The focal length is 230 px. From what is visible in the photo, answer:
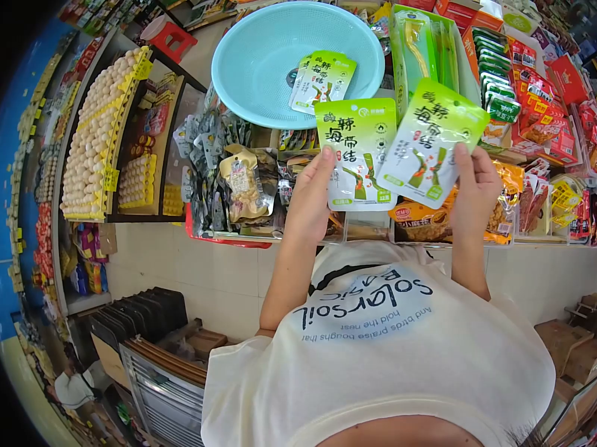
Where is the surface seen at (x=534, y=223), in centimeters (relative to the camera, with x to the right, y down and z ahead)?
(66.9, -0.9, 39.6)

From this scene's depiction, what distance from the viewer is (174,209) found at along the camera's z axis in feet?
5.183

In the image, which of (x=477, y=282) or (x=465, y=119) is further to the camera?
(x=477, y=282)

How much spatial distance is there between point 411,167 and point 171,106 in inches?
59.33

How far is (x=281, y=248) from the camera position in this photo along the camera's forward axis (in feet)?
1.031

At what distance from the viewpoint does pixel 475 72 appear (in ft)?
0.832

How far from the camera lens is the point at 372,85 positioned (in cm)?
35.3

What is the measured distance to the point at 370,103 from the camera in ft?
0.780

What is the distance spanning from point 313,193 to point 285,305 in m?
0.185

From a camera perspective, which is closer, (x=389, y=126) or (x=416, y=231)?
(x=389, y=126)

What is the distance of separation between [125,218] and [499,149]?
190.5 centimetres

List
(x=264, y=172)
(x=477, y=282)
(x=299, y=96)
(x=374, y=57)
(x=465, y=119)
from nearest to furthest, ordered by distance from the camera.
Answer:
(x=465, y=119) → (x=477, y=282) → (x=374, y=57) → (x=299, y=96) → (x=264, y=172)

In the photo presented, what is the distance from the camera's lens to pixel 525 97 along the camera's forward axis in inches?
7.86

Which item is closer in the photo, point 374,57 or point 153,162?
point 374,57

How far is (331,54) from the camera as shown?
40.5cm

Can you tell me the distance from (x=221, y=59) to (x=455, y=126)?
428mm

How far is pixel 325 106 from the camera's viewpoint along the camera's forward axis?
25.4 cm

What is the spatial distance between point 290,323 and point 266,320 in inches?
4.78

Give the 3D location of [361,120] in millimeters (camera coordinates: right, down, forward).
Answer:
(73, -127, 255)

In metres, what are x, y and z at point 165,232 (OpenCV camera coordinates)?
(-1.225, 0.069, 1.852)

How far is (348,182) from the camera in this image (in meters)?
0.301

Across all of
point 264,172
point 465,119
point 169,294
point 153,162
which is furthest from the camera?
point 169,294

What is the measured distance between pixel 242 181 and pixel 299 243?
21.8cm
